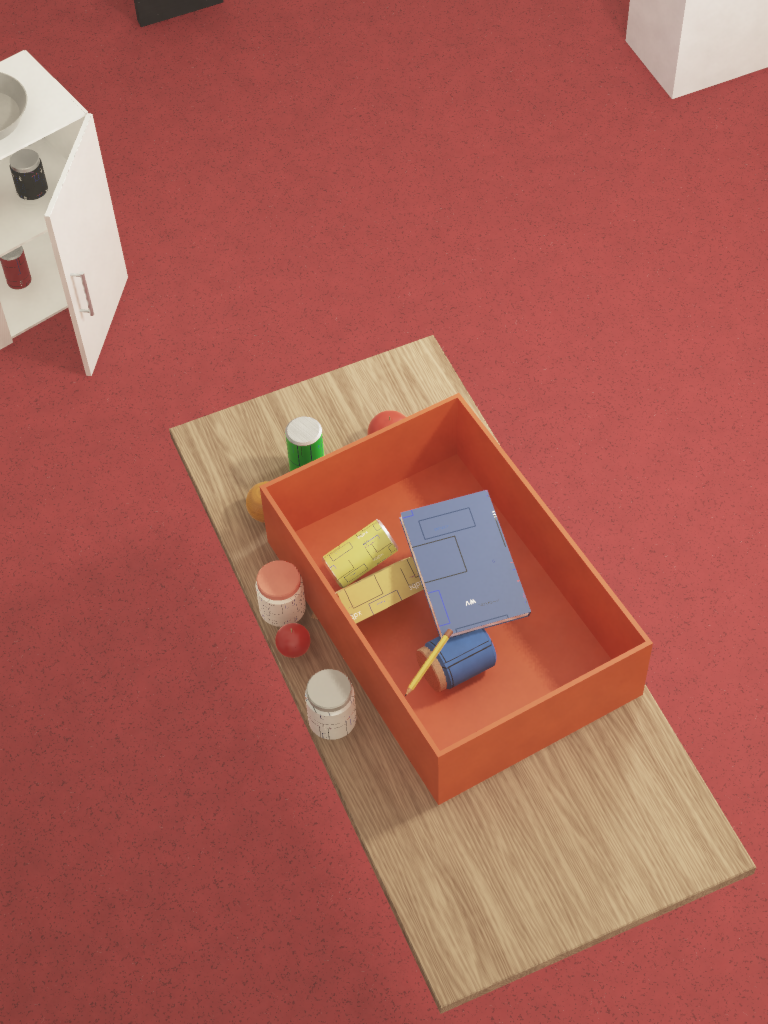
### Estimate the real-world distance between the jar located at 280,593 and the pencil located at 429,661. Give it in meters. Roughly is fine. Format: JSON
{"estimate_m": 0.3}

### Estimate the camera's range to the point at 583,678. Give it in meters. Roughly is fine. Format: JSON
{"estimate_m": 2.7}

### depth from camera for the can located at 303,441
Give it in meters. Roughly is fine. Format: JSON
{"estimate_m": 3.1}

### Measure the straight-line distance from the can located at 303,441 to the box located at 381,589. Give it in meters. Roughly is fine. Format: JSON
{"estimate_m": 0.3}

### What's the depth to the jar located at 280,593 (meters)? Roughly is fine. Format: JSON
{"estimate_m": 2.9}

